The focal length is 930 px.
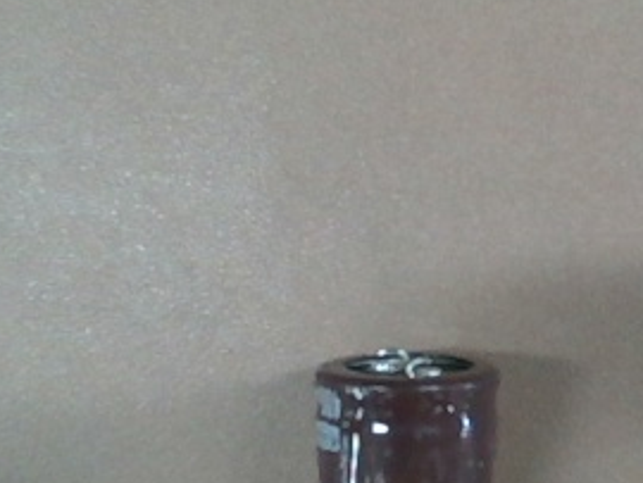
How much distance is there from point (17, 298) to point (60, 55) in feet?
0.157

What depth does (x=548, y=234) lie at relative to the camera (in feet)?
0.558

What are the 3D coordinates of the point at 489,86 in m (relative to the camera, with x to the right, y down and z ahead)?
(0.032, -0.029, 0.173)

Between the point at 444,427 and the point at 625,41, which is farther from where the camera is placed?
the point at 625,41

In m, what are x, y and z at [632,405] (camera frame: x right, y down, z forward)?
(0.058, 0.031, 0.167)

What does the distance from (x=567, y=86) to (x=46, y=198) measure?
0.103 metres

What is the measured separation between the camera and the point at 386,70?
17.7 centimetres

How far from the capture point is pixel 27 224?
0.189m

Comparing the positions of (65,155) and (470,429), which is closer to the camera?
(470,429)

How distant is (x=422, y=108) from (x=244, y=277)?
1.85 inches

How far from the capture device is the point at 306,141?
179 mm

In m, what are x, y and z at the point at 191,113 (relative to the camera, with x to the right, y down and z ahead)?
(-0.024, -0.025, 0.184)

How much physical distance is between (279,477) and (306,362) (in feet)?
0.073

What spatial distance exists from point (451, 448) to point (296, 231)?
0.190 ft

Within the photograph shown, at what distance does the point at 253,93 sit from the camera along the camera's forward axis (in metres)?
0.182

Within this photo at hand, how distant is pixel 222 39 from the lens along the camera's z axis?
0.183m

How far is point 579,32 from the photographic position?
170 millimetres

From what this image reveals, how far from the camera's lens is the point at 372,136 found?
0.177 m

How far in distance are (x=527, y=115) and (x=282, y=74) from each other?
0.156 ft

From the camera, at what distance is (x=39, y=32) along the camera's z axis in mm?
190

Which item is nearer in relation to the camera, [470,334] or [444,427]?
[444,427]

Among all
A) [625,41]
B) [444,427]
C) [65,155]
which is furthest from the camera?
[65,155]

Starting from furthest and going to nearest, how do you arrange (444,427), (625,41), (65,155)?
1. (65,155)
2. (625,41)
3. (444,427)
